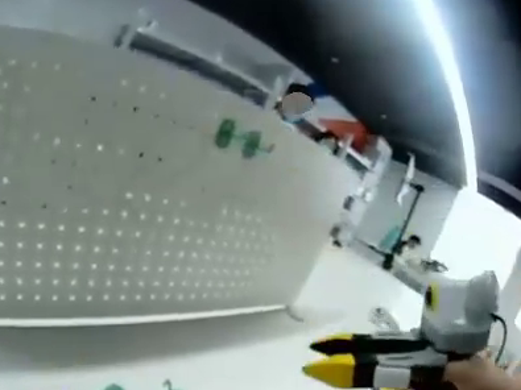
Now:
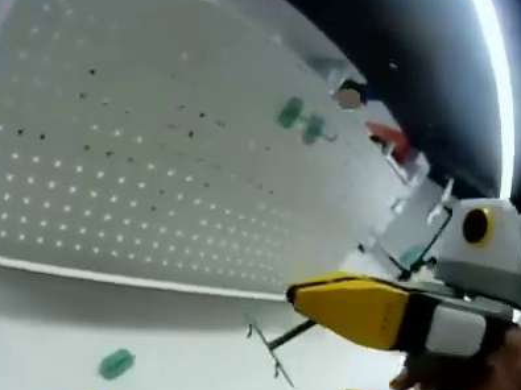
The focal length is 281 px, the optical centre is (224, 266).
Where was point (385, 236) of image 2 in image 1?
[360, 227]
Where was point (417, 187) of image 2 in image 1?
[382, 171]
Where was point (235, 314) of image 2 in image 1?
[216, 334]
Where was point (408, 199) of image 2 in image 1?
[376, 185]
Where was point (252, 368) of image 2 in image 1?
[241, 381]
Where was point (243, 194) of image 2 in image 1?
[198, 220]
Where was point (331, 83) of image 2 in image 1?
[277, 90]
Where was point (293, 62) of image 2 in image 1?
[220, 86]
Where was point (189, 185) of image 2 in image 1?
[144, 222]
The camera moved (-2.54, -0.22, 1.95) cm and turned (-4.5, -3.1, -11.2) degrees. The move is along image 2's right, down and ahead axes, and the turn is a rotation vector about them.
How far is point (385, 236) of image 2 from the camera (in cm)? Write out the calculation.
Same point in image 1: (360, 227)
Lens distortion: too large to triangulate
Depth by eye: about 456.6 cm
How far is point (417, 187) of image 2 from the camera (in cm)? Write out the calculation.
Same point in image 1: (382, 171)
Lens distortion: too large to triangulate
Depth by eye: about 416.3 cm
